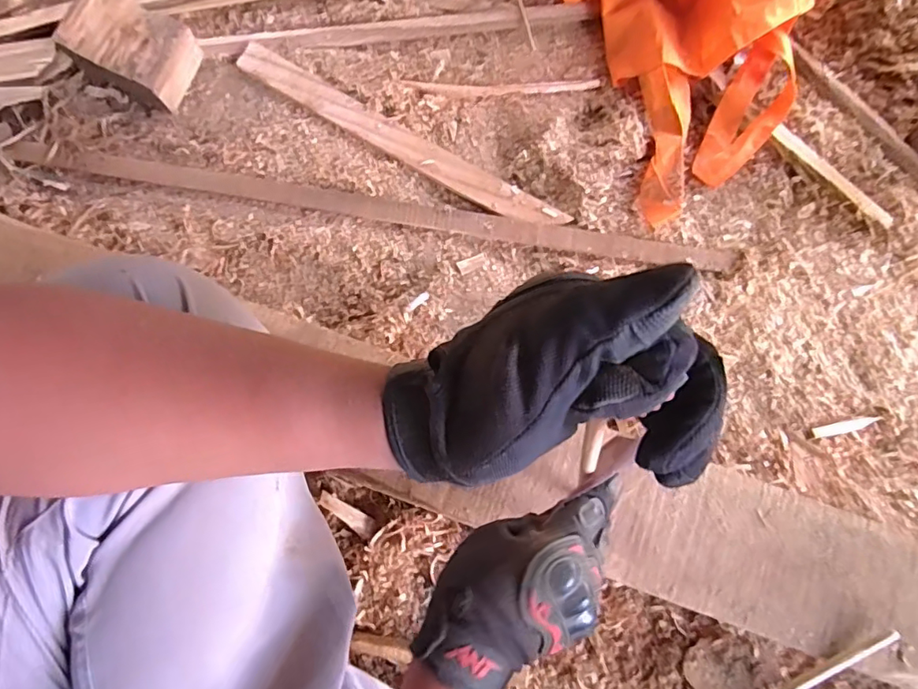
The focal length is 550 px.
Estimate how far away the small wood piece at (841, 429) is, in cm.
55.5
